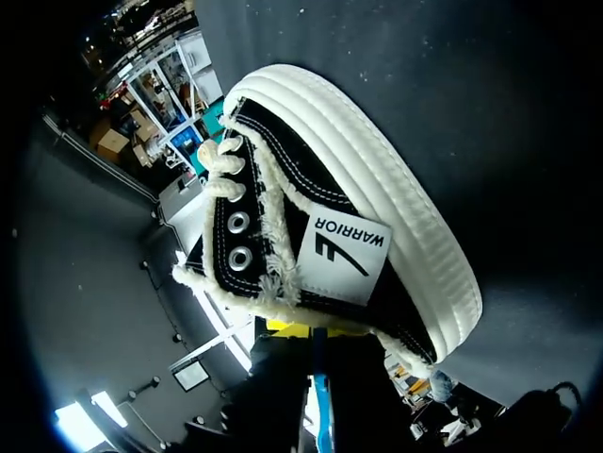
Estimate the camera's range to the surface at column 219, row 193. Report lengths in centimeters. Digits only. 8.9
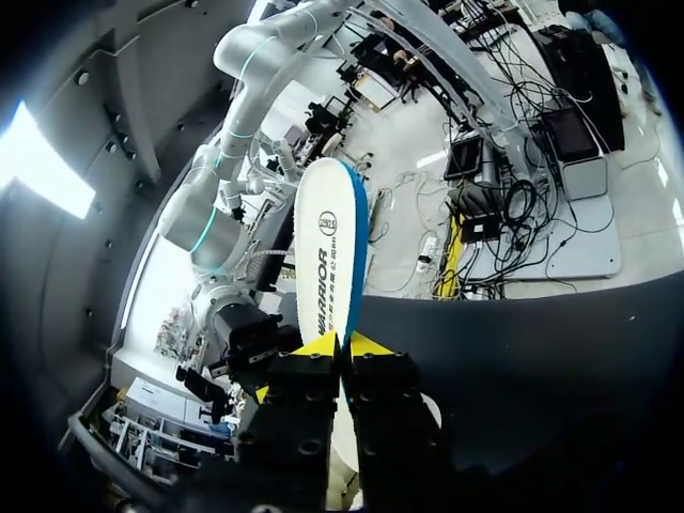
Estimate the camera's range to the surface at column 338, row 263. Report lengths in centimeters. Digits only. 11.4
